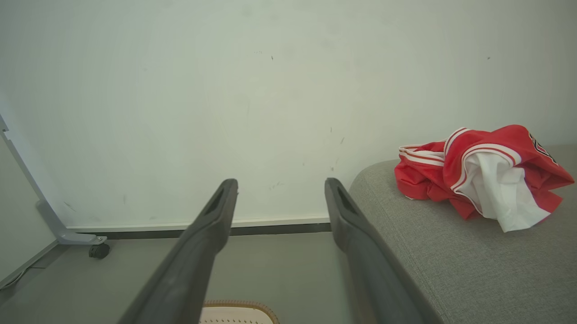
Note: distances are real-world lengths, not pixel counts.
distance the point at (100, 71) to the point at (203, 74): 30.5 cm
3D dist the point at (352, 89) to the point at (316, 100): 10.1 cm
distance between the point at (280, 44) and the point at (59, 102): 70.5 cm
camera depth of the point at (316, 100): 60.1 cm
